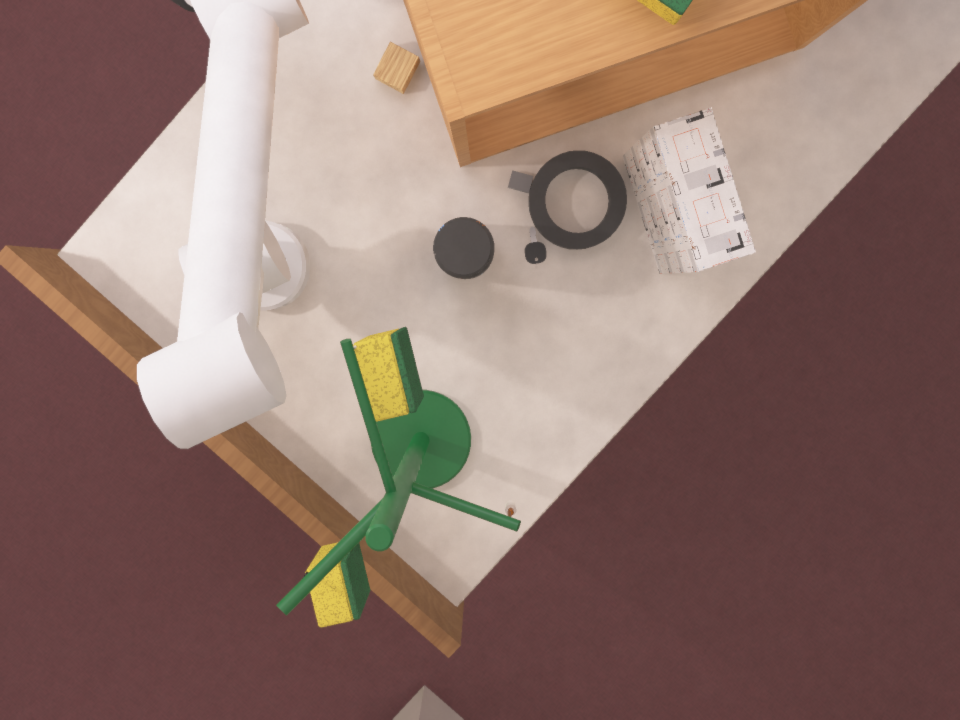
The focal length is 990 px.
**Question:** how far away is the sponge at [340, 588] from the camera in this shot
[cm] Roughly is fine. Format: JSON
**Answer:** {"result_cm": 94}

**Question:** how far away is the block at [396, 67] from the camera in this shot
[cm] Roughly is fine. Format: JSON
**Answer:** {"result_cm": 113}

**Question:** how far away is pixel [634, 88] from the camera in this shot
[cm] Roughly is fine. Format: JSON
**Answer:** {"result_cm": 114}

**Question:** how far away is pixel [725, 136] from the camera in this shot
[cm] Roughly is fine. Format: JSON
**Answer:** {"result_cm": 116}

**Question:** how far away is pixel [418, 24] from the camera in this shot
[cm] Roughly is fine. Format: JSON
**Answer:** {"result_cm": 83}

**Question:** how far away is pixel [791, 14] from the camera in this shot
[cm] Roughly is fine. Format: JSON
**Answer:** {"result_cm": 112}

